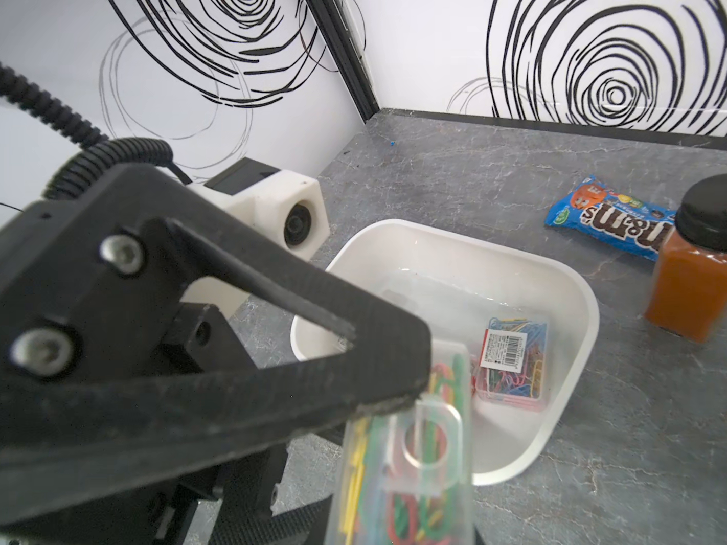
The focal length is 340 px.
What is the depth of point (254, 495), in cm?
12.5
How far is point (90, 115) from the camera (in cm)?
44.1
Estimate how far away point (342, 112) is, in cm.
66.3
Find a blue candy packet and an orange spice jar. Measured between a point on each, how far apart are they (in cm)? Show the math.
Blue candy packet: at (612, 223), depth ≈ 30.1 cm
Orange spice jar: at (706, 277), depth ≈ 19.9 cm
Offset in the image plane ≈ 5.3 cm
Depth offset = 30.1 − 19.9 = 10.2 cm
Total distance = √(offset in the image plane² + depth offset²) = √(5.3² + 10.2²) = 11.5 cm
